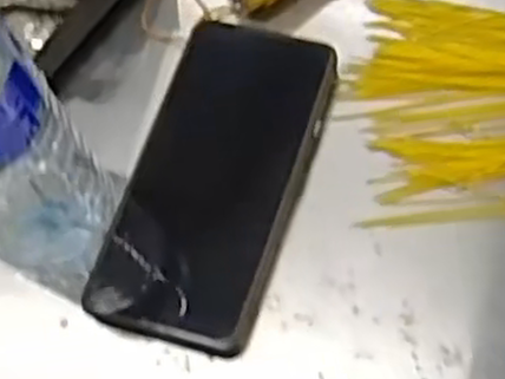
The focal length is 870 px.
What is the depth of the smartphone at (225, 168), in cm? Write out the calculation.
Edge pixels: (271, 30), (159, 340)
Physical size parallel to the image plane ≈ 15.9 cm
Size in the image = √((271 - 159)² + (340 - 30)²) = 330 px
Distance = focal length × physical size / size in the image = 870 × 15.9 / 330 = 41.9 cm
